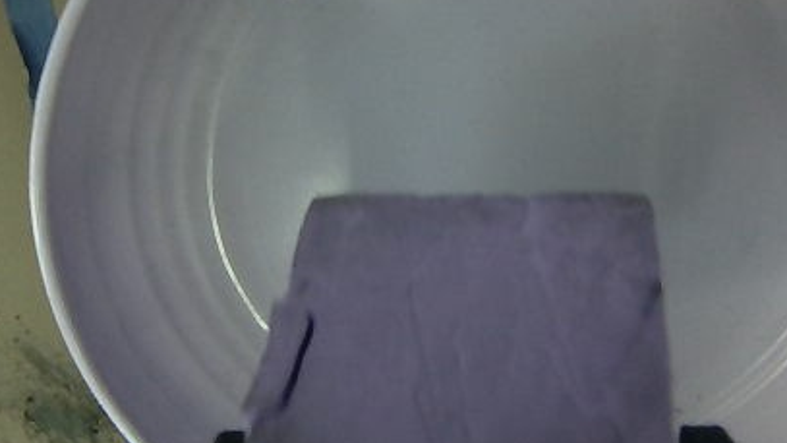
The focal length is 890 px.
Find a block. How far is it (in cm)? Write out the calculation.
Pixel: (468, 397)
Edge pixels: (246, 400), (670, 400)
Apparent size = 670 - 246 = 424 px
Physical size: about 6.2 cm
Depth = focal length * physical size / apparent size = 890 * 6.2 / 424 = 13.0 cm
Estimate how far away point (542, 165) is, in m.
0.20
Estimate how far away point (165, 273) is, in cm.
20.1
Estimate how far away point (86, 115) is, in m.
0.18
